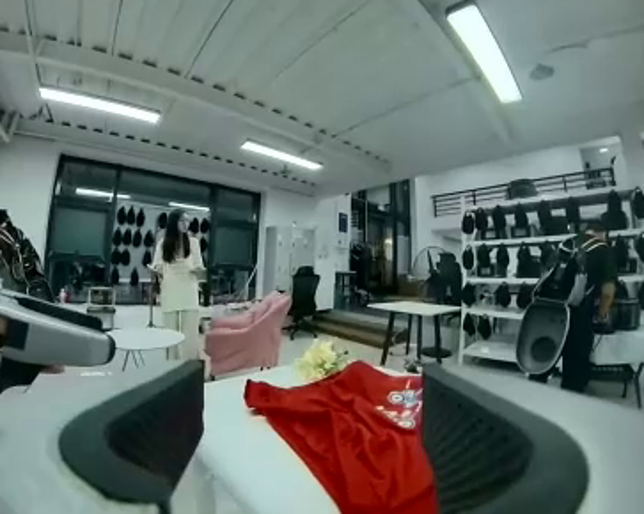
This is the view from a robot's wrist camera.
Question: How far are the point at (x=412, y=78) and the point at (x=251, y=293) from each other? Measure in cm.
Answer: 429.9

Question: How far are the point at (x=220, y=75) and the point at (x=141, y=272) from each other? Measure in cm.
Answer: 319.9

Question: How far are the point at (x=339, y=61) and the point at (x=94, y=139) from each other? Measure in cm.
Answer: 356.5

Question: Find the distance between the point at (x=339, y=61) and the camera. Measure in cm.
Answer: 196.7

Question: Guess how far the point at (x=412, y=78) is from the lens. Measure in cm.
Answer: 215.8

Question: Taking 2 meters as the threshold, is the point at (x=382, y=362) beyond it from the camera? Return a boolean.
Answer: True

